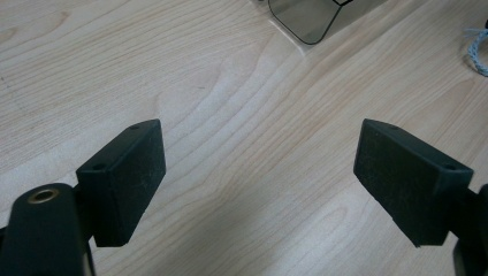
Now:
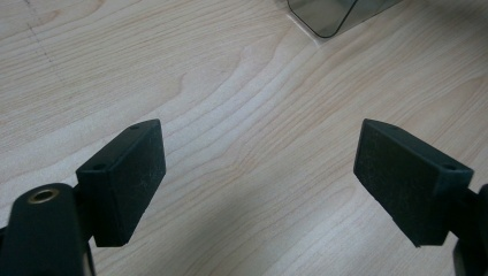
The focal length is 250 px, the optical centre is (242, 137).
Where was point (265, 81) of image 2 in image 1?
[247, 95]
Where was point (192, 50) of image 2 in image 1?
[168, 65]
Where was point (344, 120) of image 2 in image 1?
[333, 134]
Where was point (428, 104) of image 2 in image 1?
[420, 110]
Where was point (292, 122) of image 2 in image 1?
[278, 140]
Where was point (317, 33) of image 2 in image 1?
[302, 40]
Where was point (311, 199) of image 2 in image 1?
[300, 225]
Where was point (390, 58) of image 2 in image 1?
[379, 62]
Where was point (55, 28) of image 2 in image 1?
[13, 48]
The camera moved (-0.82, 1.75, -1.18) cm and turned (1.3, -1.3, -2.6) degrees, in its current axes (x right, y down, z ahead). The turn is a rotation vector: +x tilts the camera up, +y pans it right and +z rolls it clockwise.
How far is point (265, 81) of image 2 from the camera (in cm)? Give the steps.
In image 1: (247, 95)
Lens distortion: small
With the camera's turn undone = (247, 95) rotated by (-1.3, 1.3, 2.6) degrees = (254, 101)
Disparity in y = 101 - 81 = 20 px
Pixels from centre = 101 - 137 = -36 px
Depth = (focal length * move down - pixels from centre * move ahead) / disparity = (250 * 1.75 - (-36) * (-1.18)) / 20 = (437.5 - 42.48) / 20 = 395.02 / 20 = 19.8 cm
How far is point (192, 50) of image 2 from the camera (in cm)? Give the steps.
In image 1: (168, 65)
Lens distortion: small
With the camera's turn undone = (168, 65) rotated by (-1.3, 1.3, 2.6) degrees = (178, 68)
Disparity in y = 68 - 50 = 18 px
Pixels from centre = 68 - 137 = -69 px
Depth = (focal length * move down - pixels from centre * move ahead) / disparity = (250 * 1.75 - (-69) * (-1.18)) / 18 = (437.5 - 81.42) / 18 = 356.08 / 18 = 19.8 cm
